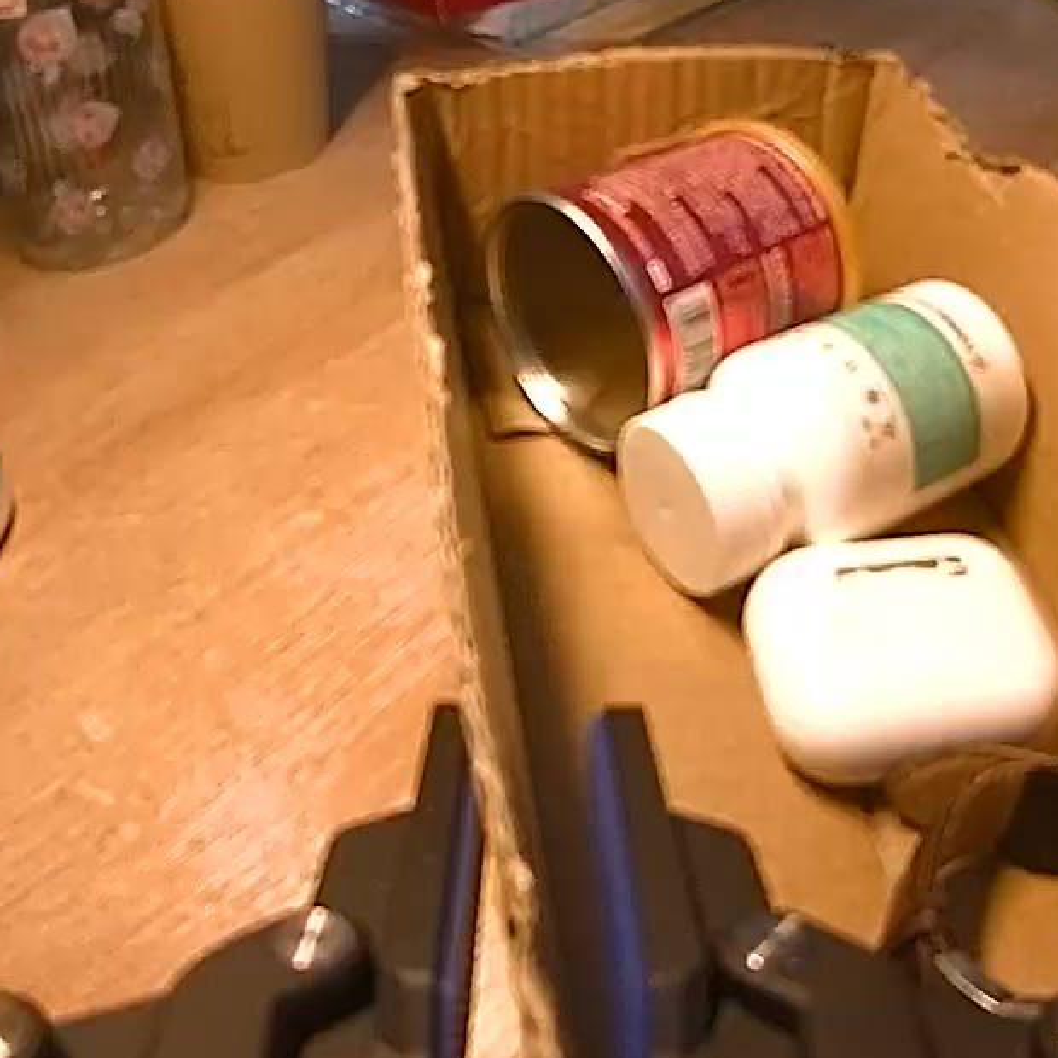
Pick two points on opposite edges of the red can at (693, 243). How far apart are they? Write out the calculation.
Real size ≈ 8.0 cm
Edge pixels: (509, 356), (823, 165)
Size in pixels = √((823 − 509)² + (356 − 165)²) = 368 px
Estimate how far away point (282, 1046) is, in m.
0.07
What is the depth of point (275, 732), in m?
0.18
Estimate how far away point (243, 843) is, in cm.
16.3
